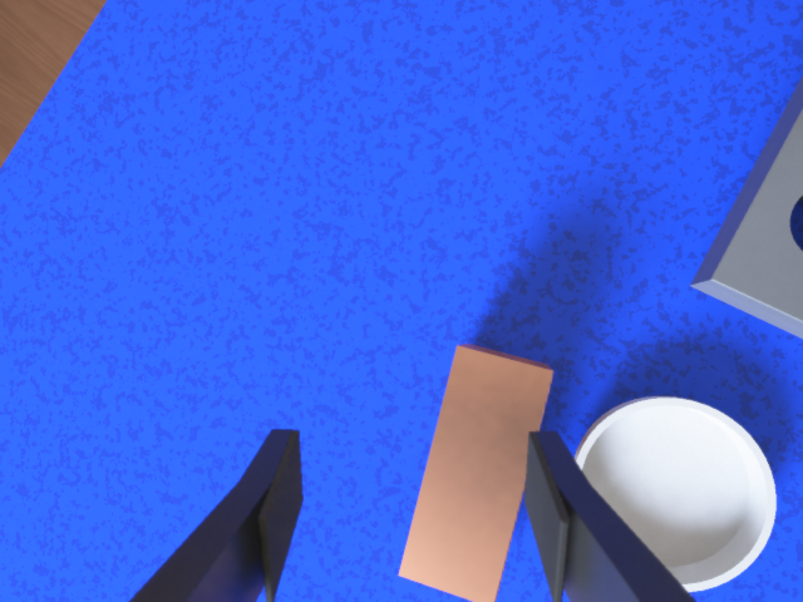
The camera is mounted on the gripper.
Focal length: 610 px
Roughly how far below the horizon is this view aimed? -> 79°
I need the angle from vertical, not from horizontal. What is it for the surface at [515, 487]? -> 90°
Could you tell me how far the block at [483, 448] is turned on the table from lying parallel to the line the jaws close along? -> 76°
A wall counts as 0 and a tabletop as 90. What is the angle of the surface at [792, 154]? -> 90°
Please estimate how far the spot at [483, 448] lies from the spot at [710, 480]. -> 95mm
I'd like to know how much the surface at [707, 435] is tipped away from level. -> 0°
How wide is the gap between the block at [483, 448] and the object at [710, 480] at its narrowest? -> 18mm
